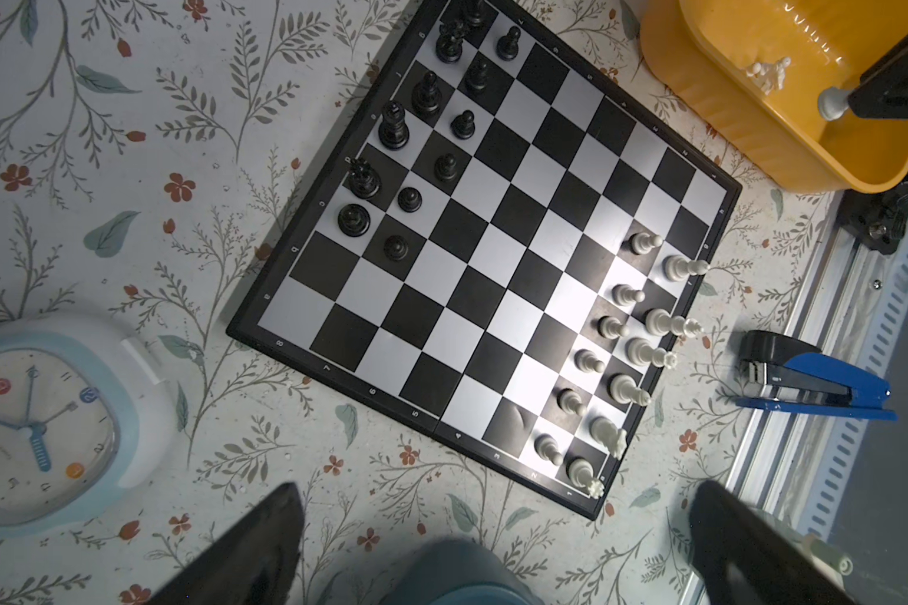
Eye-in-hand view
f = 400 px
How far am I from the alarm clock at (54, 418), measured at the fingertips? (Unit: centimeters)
approximately 26.1cm
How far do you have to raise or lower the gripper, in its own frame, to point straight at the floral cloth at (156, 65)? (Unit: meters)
up by 0.088m
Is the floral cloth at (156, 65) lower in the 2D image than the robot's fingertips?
no
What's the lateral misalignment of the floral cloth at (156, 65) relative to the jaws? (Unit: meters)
left by 0.208m
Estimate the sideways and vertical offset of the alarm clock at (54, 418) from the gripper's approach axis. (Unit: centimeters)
left by 23.2cm; down by 6.8cm
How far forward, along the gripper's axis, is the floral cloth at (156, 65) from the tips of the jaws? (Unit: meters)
approximately 0.217m
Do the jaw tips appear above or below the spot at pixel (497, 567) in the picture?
above
